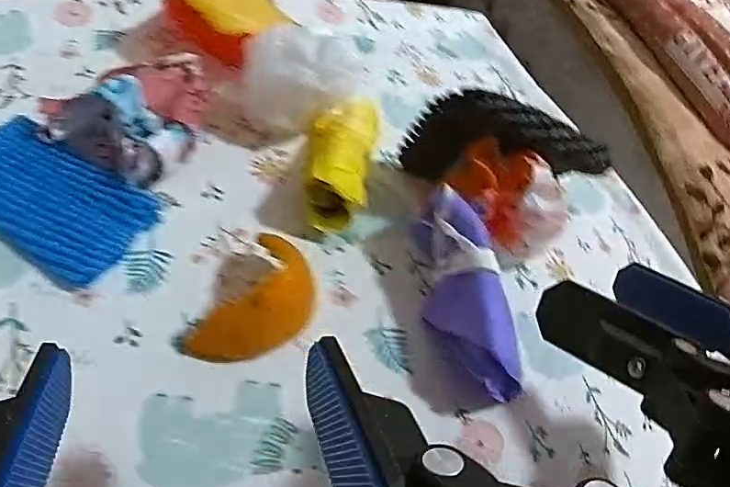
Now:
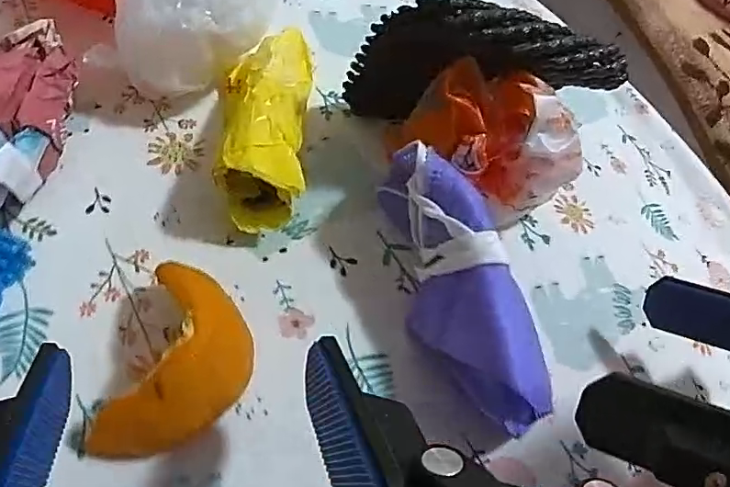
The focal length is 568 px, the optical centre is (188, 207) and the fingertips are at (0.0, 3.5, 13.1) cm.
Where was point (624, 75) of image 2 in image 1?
[612, 167]
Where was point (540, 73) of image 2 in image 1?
[543, 154]
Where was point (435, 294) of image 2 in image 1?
[444, 289]
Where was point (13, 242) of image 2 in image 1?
[153, 201]
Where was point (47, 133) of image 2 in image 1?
[190, 132]
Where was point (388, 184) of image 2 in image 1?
[421, 217]
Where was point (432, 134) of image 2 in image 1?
[457, 183]
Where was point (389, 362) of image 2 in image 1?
[406, 336]
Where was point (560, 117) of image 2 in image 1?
[551, 185]
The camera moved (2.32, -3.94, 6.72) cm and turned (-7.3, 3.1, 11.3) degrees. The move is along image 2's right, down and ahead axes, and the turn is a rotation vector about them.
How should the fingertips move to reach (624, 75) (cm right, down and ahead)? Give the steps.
Same point in image 1: (612, 167)
Lens distortion: large, but it mostly cancels out here
With the camera's turn undone = (612, 167) rotated by (7.3, -3.1, -11.3) degrees = (554, 17)
Disparity in x = 554 - 624 = -70 px
Pixels from centre = 554 - 188 = 366 px
Depth = (focal length * move right - pixels from centre * move ahead) / disparity = (568 * 2.32 - 366 * 6.72) / (-70) = (1317.76 - 2459.52) / (-70) = -1141.76 / (-70) = 16.3 cm
Right of the camera ≈ 16.5 cm
Down from the camera ≈ -5.0 cm
Offset = (right, down, depth) - fingertips = (16.5, -5.0, 16.3) - (0.0, 3.5, 13.1) = (16.5, -8.5, 3.2) cm
Between the fingers? no
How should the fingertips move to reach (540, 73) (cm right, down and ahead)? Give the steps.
Same point in image 1: (543, 154)
Lens distortion: large, but it mostly cancels out here
With the camera's turn undone = (543, 154) rotated by (7.3, -3.1, -11.3) degrees = (487, 17)
Disparity in y = 17 - 73 = -56 px
Pixels from centre = 17 - 207 = -190 px
Depth = (focal length * move down - pixels from centre * move ahead) / disparity = (568 * (-3.94) - (-190) * 6.72) / (-56) = (-2237.92 - (-1276.8)) / (-56) = -961.12 / (-56) = 17.2 cm
Right of the camera ≈ 12.7 cm
Down from the camera ≈ -4.8 cm
Offset = (right, down, depth) - fingertips = (12.7, -4.8, 17.2) - (0.0, 3.5, 13.1) = (12.7, -8.3, 4.1) cm
Between the fingers? no
